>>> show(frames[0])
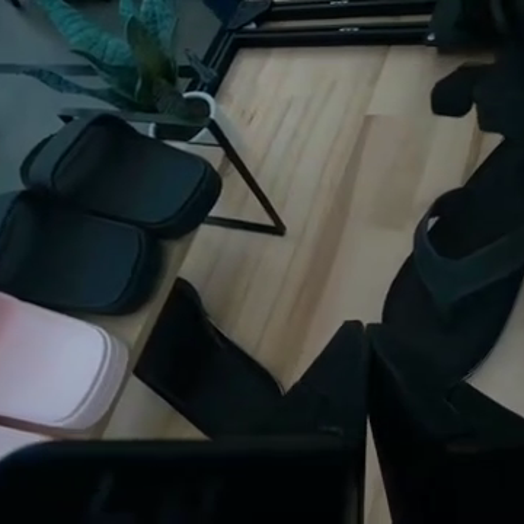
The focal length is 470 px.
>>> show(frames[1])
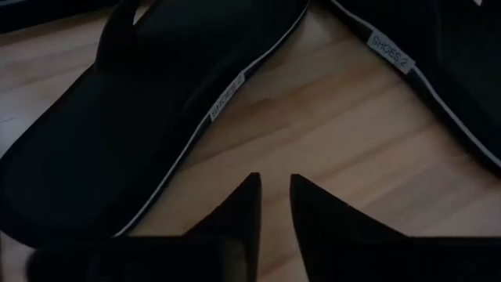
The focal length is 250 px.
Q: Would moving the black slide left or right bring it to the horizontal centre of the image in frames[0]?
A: right
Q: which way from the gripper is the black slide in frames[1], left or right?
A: right
